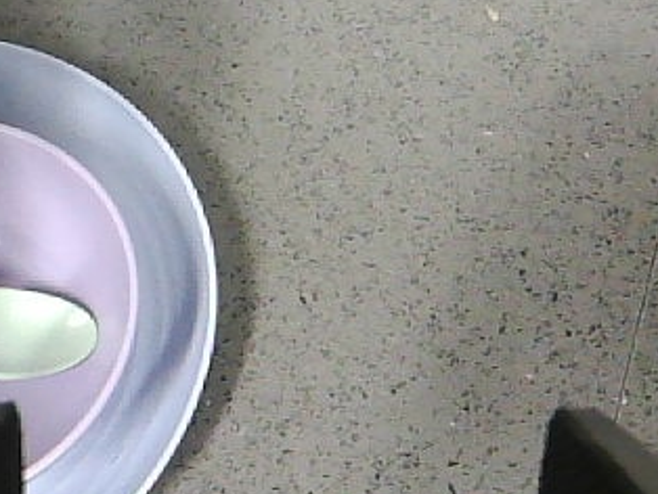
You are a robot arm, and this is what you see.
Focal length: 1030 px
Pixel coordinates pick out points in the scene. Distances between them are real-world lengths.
A straight line from point 315,444 to point 59,15 would be 21.4 centimetres long.
The distance between the lens and point 59,15 is 43.5 centimetres.
The segment joining point 334,448 and point 629,419 has a length of 10.5 centimetres.
Seen from the camera, point 26,335 lies at a depth of 35.9 centimetres.
